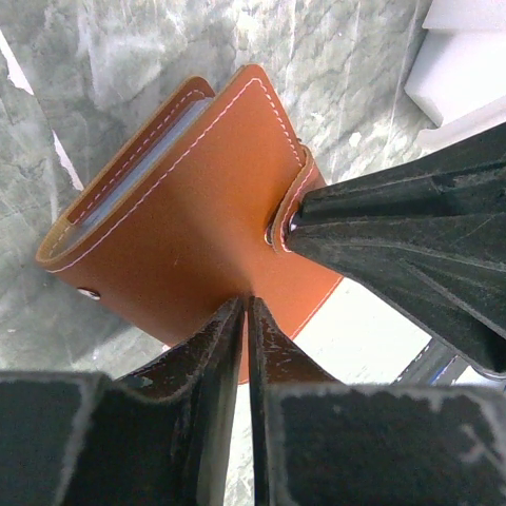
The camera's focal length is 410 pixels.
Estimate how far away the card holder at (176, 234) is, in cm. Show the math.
Actual span ~ 7.7 cm
Edge pixels: (136, 324), (297, 140)
Span in the image = sqrt((297 - 136)**2 + (324 - 140)**2) = 244 px
Distance from the camera = focal length * actual span / span in the image = 410 * 7.7 / 244 = 12.9 cm
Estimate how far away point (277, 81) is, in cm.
14.6
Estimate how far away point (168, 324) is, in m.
0.133
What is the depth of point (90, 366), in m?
0.138
